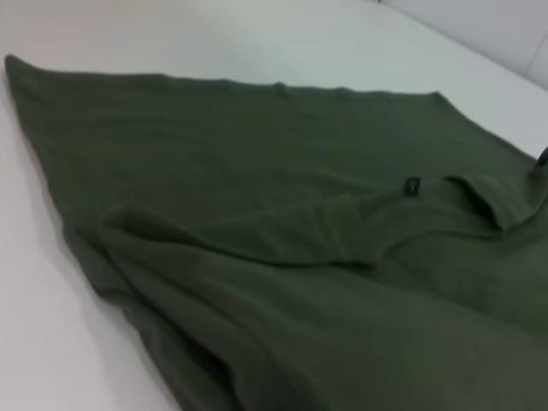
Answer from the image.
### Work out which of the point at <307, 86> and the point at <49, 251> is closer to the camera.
The point at <49, 251>

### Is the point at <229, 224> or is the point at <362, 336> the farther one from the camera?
The point at <229, 224>

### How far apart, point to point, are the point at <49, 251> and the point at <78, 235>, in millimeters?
18 mm

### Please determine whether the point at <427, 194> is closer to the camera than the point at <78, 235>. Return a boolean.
False

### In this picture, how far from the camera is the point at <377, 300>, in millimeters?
306 mm

